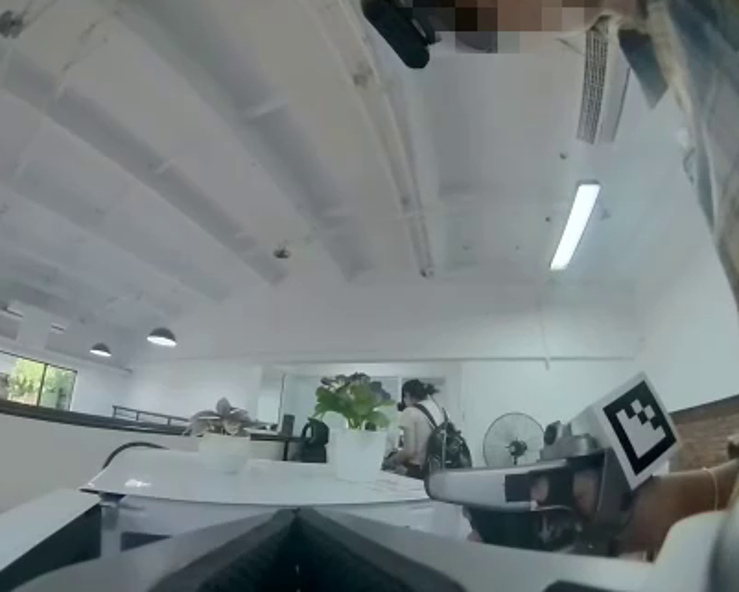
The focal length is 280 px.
Am I right that the spot at column 314, row 153 is closer to the camera than the spot at column 395, row 323, or not? Yes or no? Answer: Yes.
30 ft — is the spot at column 199, row 402 closer than that to the camera? Yes or no? Answer: Yes.
How far is the spot at column 93, row 310 from where the picture was taken in feet? Answer: 12.8 ft.
Give the depth of the spot at column 67, row 353 relative to the camera. (in feet) Answer: 11.1 ft.
please estimate depth for the spot at column 264, row 272
(in feet) Answer: 13.9 ft.
